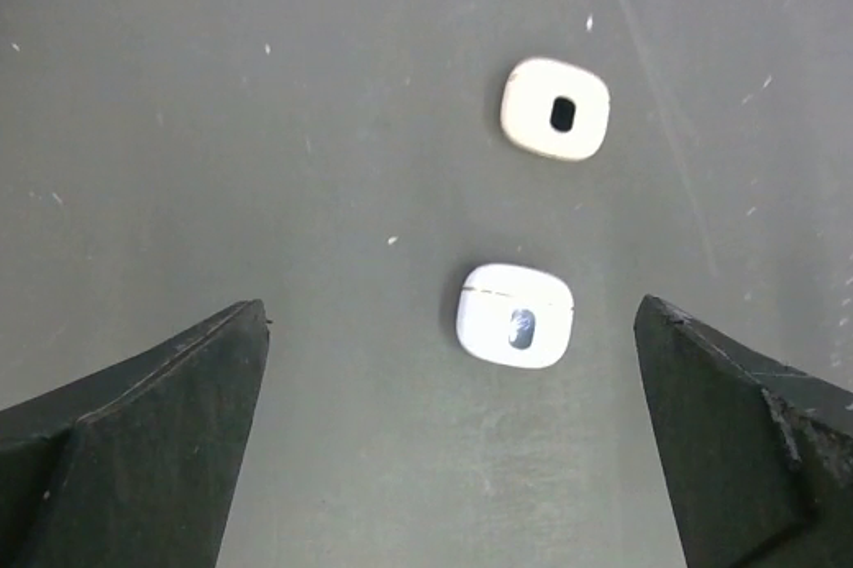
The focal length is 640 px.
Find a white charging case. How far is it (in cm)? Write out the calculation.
Location: (514, 307)
Edge pixels: (458, 307), (571, 325)
Size in the image = sqrt((571 - 458)^2 + (325 - 307)^2) = 114 px
Actual size: about 5.5 cm
Distance from the camera = focal length * actual size / size in the image = 640 * 5.5 / 114 = 30.9 cm
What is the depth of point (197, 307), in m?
0.279
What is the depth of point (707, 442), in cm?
10.6
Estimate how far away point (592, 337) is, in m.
0.322
